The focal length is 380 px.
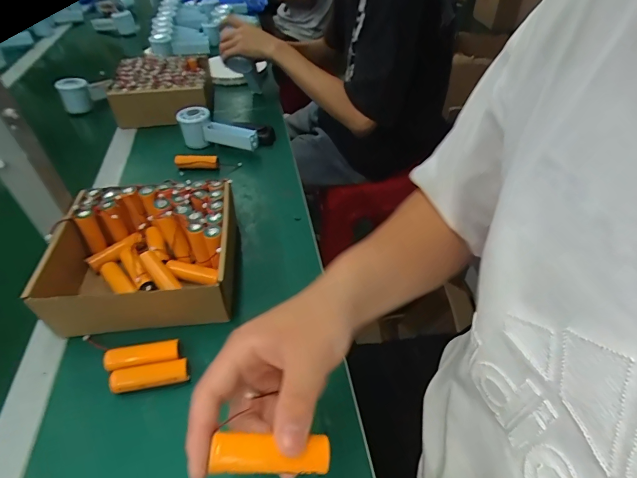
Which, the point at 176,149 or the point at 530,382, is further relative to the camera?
the point at 176,149

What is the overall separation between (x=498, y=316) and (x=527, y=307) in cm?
3.2

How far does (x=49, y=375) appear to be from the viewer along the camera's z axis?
0.399 metres

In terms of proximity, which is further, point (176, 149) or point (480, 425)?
point (176, 149)

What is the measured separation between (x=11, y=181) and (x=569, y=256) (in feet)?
1.739

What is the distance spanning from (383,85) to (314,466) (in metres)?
0.623

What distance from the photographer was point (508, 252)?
28.4cm

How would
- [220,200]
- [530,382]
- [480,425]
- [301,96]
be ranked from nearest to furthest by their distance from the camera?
[530,382] < [480,425] < [220,200] < [301,96]

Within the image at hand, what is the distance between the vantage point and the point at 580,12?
0.231 meters

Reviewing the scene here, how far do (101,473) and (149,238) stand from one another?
0.278 meters

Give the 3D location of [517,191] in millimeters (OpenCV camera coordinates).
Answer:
(144, -34, 274)

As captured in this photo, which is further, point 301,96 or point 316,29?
point 316,29

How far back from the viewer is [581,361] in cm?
23.0

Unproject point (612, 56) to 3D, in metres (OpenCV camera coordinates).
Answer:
(0.164, -0.102, 0.212)

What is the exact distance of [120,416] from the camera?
0.366 m

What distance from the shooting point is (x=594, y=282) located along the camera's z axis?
0.216m

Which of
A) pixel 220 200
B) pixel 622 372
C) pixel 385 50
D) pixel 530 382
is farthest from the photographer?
pixel 385 50

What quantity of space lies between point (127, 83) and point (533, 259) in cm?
80.2

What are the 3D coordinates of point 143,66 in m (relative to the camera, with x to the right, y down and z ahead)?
(-0.376, -0.370, 0.815)

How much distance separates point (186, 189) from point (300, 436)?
35.9 cm

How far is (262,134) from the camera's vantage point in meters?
0.712

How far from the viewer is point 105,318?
0.403 m

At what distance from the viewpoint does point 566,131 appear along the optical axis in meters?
0.235
